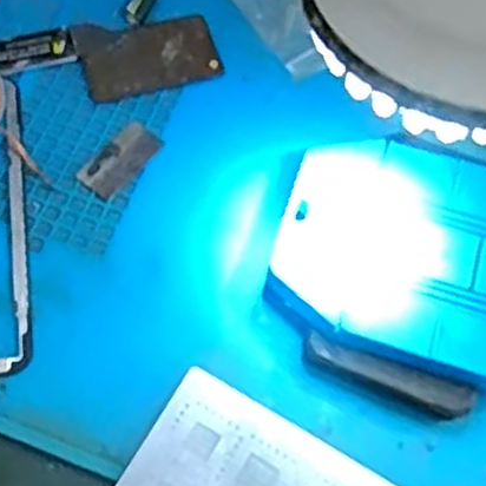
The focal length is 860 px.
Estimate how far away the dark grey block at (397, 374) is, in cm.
30.9
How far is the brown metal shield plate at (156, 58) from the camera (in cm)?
39.3
